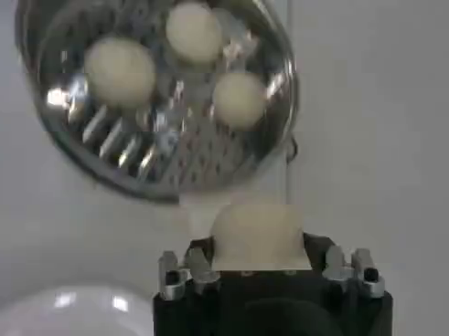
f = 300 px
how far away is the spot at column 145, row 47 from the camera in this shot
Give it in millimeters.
approximately 385 mm

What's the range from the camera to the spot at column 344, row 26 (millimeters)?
approximately 691 mm

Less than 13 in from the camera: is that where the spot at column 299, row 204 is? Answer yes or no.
no

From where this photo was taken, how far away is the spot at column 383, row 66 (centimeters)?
approximately 71.6 cm

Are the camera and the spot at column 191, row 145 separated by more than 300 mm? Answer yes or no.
yes

